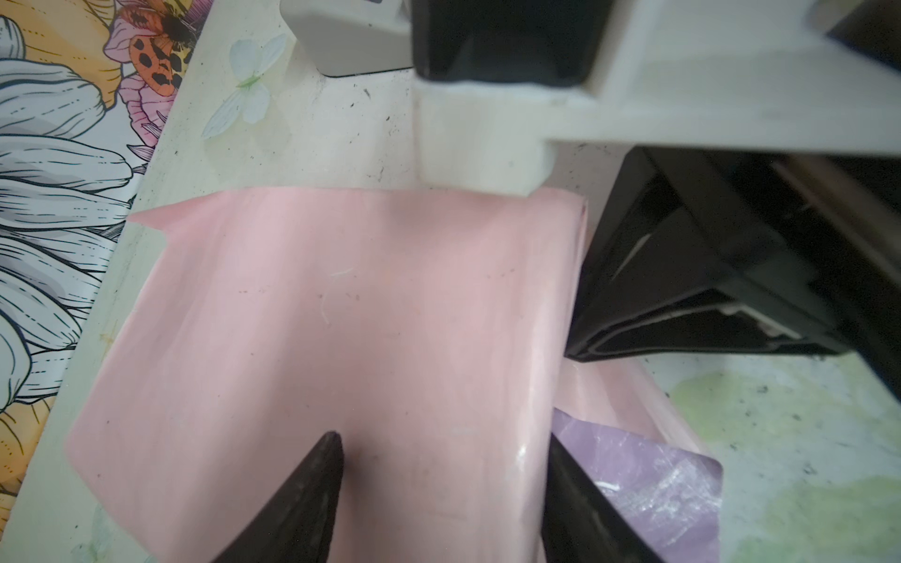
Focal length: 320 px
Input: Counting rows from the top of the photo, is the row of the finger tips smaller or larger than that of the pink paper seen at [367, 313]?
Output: The row number is larger for the finger tips.
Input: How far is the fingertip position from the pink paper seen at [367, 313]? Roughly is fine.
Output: 5 cm, roughly.
